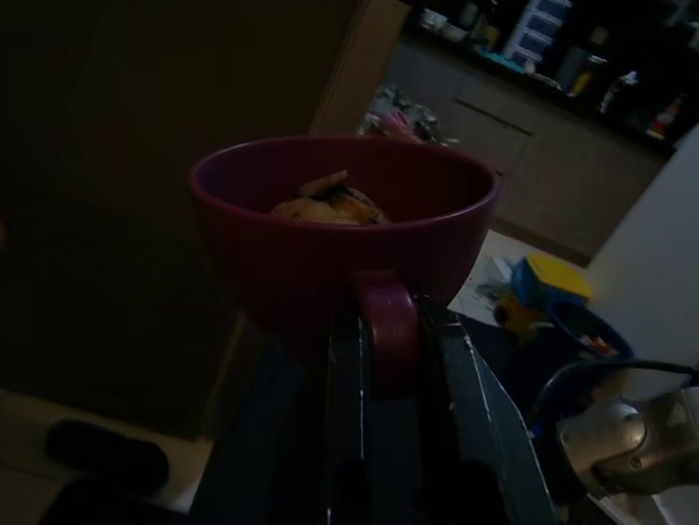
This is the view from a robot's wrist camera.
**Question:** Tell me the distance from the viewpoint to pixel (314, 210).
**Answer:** 166 mm

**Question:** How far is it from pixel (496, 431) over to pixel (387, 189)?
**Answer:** 150 mm

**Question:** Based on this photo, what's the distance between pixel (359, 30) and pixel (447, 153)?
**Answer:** 437 mm

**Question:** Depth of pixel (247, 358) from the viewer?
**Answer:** 818 mm

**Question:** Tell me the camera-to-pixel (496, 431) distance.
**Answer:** 69 mm

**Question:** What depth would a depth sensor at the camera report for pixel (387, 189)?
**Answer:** 208 mm

